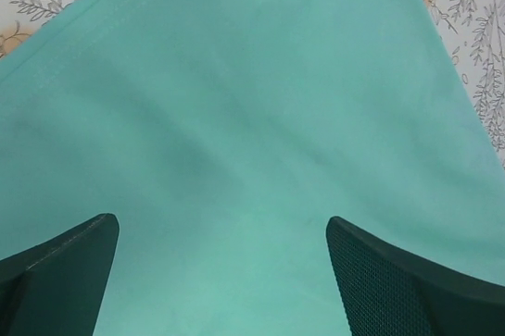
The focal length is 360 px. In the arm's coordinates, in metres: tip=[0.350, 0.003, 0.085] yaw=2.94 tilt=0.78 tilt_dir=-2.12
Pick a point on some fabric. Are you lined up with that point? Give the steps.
Fabric: at (218, 102)
Going straight down, the gripper lands at: (183, 193)
Gap right in the image ≈ 0.020 m
Gap up in the image ≈ 0.053 m
Image right, in the arm's axes = (cos(yaw), sin(yaw)) = (cos(2.94), sin(2.94)) = (-0.980, 0.200)
Image up, in the arm's axes = (-sin(yaw), cos(yaw)) = (-0.200, -0.980)
Move = gap right × image right + gap up × image up = 0.020 × (-0.980, 0.200) + 0.053 × (-0.200, -0.980) = (-0.030, -0.048) m
New position = tip + move = (0.350, 0.003) + (-0.030, -0.048) = (0.320, -0.045) m
Length of the move = √((-0.030)² + (-0.048)²) = 0.057 m
Lined up (within 0.02 m)? 0.057 ≥ 0.02, so no
